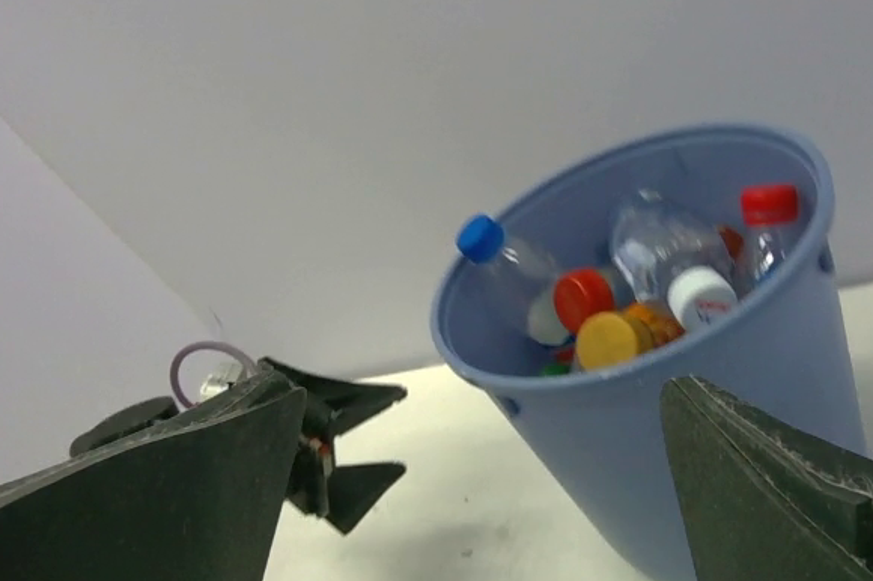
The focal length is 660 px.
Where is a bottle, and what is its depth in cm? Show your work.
Pixel: (521, 268)
Edges: (485, 216), (556, 345)
Span in the image = √((556 − 485)² + (345 − 216)²) = 147 px
Actual span ≈ 10.5 cm
Depth = focal length × actual span ÷ span in the image = 660 × 10.5 ÷ 147 = 47.1 cm
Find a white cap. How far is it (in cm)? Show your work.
Pixel: (702, 297)
Edges: (671, 311), (726, 280)
Span in the image = √((726 − 671)² + (311 − 280)²) = 63 px
Actual span ≈ 3.2 cm
Depth = focal length × actual span ÷ span in the image = 660 × 3.2 ÷ 63 = 33.5 cm
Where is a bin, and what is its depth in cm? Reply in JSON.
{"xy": [774, 354], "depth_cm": 31.4}
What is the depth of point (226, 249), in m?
0.87
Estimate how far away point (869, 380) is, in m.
0.56
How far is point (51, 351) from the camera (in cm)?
79.6
